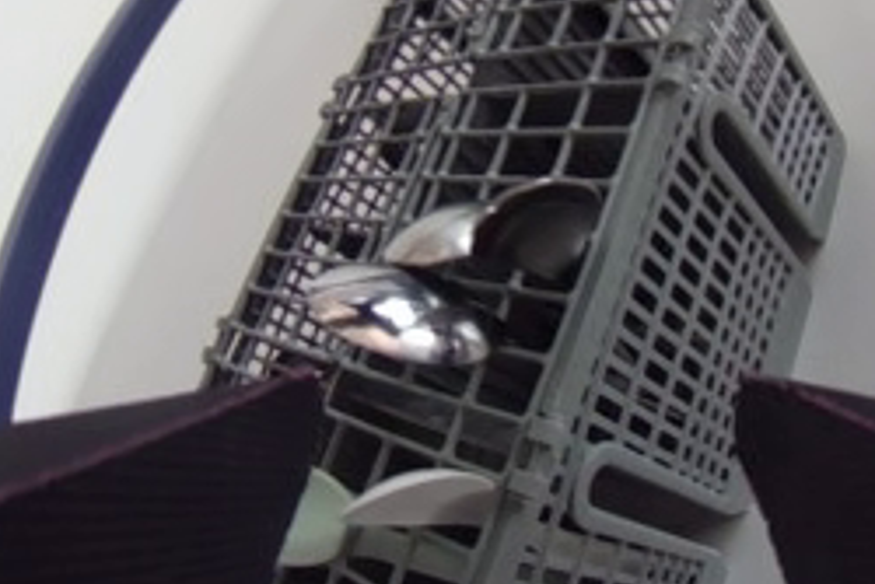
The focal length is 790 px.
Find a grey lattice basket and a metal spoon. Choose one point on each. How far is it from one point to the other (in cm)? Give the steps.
Grey lattice basket: at (582, 61), depth: about 21.4 cm
Metal spoon: at (372, 305), depth: about 15.3 cm
Difference in the image plane: about 7.4 cm
Depth difference = 21.4 - 15.3 = 6.1 cm
Straight-line distance = sqrt(difference in the image plane^2 + depth difference^2) = sqrt(7.4^2 + 6.1^2) = 9.6 cm
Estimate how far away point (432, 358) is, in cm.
15.8
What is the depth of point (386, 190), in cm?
23.5
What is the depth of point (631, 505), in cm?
20.3
